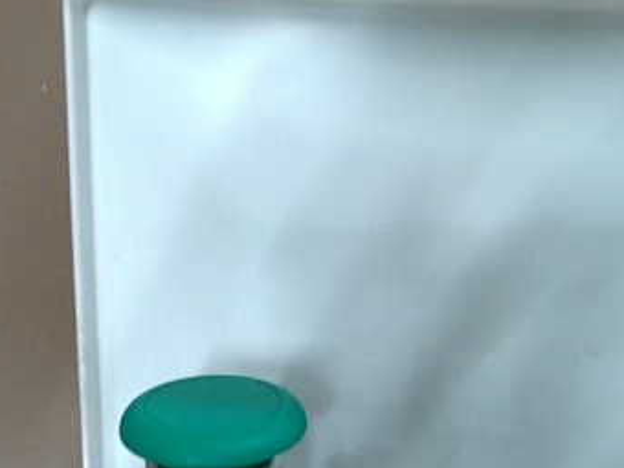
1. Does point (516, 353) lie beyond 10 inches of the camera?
No
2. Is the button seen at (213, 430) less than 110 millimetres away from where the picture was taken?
No
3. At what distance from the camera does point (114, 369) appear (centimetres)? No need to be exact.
The depth is 22 centimetres.
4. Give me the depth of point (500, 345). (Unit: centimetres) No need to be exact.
It's 21 centimetres away.
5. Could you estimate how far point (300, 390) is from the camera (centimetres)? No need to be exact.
It's 22 centimetres away.
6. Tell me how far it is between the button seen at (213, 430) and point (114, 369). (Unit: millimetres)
Straight line: 95 millimetres.
